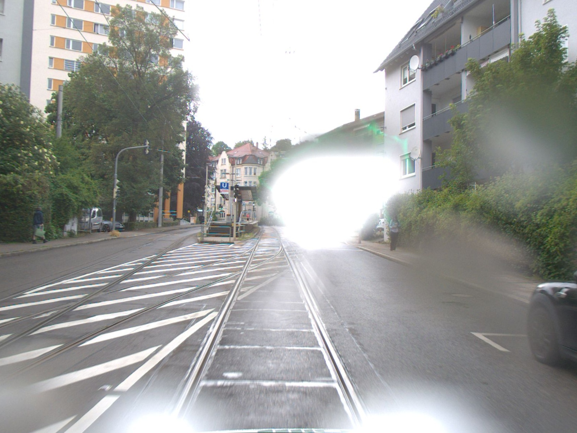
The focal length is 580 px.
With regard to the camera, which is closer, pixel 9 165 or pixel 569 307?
pixel 569 307

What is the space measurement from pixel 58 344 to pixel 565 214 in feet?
38.0

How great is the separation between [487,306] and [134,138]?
44.2m

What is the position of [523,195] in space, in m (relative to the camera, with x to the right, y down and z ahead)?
(6.15, -0.52, 15.41)

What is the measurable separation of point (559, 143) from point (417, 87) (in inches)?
655

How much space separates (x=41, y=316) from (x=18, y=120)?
24.8 metres

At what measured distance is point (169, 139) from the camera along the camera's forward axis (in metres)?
52.3

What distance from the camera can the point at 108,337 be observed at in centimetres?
720

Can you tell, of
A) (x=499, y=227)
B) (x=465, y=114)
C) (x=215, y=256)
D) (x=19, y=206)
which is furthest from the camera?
(x=19, y=206)

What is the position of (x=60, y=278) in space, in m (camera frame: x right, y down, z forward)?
(-5.53, 1.43, 13.95)

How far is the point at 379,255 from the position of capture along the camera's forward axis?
84.8ft

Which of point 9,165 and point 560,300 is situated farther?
point 9,165

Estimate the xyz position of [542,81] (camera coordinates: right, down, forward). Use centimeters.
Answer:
(901, -456, 2089)

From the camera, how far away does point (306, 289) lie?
500 inches

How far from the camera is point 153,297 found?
10827 mm

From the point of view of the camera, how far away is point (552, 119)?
800 inches

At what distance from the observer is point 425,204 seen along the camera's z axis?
2566 cm

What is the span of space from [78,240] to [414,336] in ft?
89.5

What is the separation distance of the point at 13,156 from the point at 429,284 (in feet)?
77.9

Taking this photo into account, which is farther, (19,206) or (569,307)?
(19,206)

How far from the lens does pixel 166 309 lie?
9.47 meters

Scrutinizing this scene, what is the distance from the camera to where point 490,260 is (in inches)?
728

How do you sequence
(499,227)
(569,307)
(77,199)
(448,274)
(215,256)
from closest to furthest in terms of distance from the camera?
(569,307), (448,274), (499,227), (215,256), (77,199)
